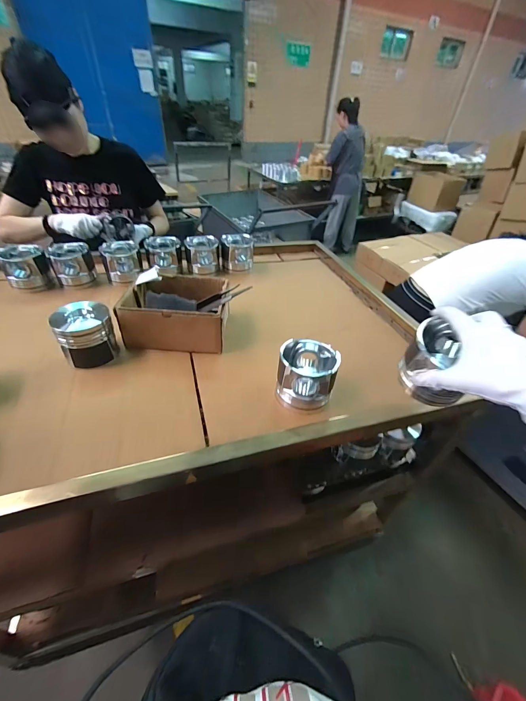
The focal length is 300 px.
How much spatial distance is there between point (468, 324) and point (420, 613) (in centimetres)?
136.5

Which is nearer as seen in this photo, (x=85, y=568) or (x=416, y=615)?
(x=85, y=568)

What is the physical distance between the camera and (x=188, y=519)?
524mm

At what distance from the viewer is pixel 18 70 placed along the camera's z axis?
79.1 cm

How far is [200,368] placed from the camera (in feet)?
1.880

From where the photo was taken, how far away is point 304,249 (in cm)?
101.4

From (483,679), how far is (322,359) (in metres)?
1.385

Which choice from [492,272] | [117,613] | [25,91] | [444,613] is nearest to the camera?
[117,613]

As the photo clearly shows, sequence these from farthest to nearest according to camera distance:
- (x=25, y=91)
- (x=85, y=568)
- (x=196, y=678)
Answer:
(x=25, y=91)
(x=85, y=568)
(x=196, y=678)

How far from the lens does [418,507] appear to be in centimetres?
130.8

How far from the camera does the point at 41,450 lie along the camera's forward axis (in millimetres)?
428

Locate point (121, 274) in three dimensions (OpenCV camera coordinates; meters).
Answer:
(-0.369, -0.198, 0.778)

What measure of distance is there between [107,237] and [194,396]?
809 mm

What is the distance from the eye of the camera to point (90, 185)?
1060mm

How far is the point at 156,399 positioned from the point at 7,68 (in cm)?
100.3

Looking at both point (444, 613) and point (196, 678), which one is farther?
point (444, 613)

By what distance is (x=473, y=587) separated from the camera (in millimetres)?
1164

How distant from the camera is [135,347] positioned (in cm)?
60.5

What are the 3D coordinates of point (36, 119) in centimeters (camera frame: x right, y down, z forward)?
(-57.8, -59.1, 76.3)

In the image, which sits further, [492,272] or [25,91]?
[492,272]

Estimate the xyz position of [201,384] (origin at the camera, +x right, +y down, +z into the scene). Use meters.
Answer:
(-0.112, 0.062, 0.541)

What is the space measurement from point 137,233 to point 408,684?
1862 mm

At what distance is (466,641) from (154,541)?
1.315m
